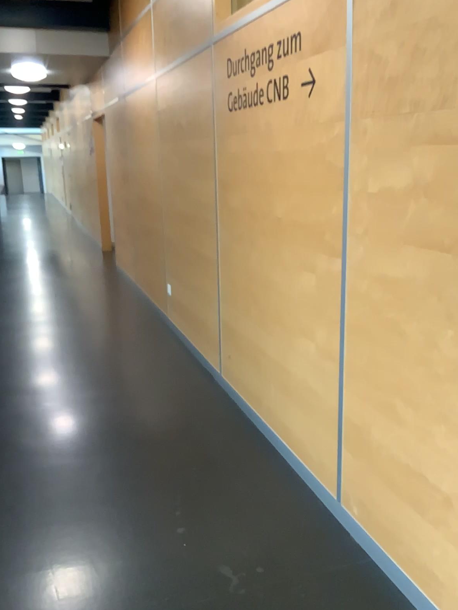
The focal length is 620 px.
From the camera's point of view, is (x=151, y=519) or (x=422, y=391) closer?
(x=422, y=391)

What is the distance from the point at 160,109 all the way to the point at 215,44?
59.1 inches

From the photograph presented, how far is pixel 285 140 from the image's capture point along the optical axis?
2.71 m

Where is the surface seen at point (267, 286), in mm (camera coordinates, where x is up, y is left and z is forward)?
(90, -193, 3076)

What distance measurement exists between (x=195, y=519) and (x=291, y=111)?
5.71ft

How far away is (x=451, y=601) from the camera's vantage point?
6.00ft

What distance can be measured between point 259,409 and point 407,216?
1773mm

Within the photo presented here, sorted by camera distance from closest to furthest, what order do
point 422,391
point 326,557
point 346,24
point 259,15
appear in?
point 422,391, point 346,24, point 326,557, point 259,15

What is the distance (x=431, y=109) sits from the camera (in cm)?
172

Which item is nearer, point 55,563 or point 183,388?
point 55,563

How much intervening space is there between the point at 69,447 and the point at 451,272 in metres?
2.25

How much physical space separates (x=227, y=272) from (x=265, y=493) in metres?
1.42

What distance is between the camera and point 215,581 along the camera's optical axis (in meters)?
2.17

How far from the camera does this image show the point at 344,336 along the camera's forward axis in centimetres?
235

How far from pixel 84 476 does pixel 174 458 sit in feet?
1.44

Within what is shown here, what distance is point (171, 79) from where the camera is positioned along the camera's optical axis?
180 inches

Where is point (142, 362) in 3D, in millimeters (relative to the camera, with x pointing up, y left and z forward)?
(-415, 621, 4513)

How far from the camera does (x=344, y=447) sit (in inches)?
95.8

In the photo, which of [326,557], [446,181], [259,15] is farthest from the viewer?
[259,15]

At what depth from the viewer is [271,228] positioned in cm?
297

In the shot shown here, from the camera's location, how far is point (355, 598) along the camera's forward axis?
81.1 inches

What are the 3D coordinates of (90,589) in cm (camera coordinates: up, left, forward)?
(-98, 47, 215)

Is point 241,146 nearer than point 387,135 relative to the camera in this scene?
No
